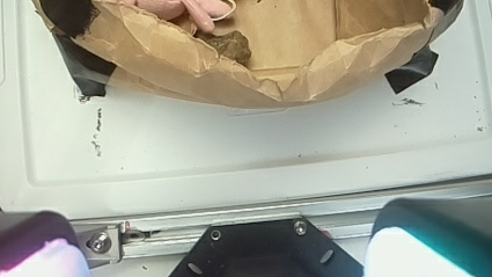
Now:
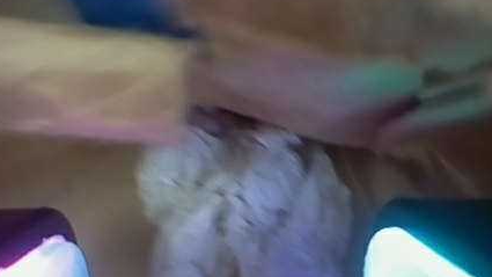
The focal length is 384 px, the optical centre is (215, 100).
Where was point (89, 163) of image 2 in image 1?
out of view
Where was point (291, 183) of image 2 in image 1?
out of view
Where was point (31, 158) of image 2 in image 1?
out of view
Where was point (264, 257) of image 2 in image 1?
out of view
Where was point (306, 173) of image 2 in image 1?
out of view
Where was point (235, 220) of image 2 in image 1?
out of view
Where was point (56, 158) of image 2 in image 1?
out of view
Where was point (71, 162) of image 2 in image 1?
out of view
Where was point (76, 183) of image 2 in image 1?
out of view
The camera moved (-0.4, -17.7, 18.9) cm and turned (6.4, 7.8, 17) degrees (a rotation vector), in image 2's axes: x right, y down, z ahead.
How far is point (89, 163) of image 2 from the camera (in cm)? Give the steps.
In image 1: out of view, so can't triangulate
Depth ≈ 12.8 cm
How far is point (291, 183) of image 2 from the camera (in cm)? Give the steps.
In image 1: out of view, so can't triangulate
Depth ≈ 8.9 cm
